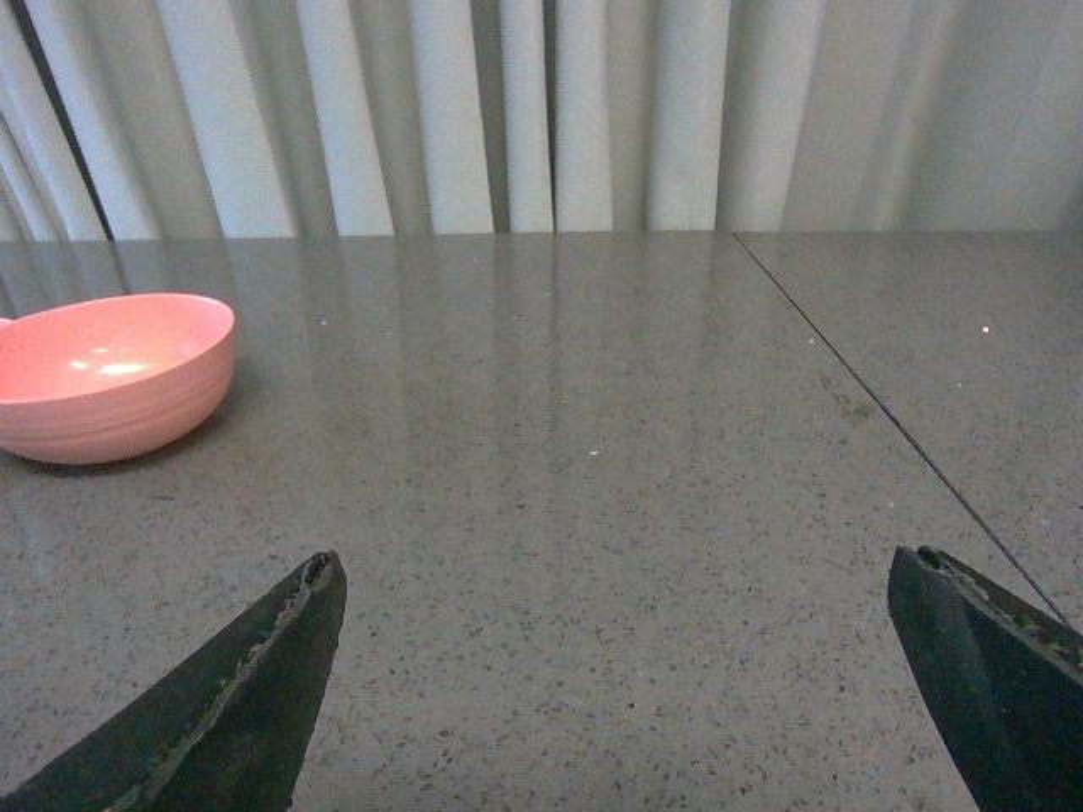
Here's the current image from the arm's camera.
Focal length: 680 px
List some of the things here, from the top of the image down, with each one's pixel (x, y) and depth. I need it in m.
white curtain: [188, 119]; 0.683 m
pink bowl: [109, 379]; 0.399 m

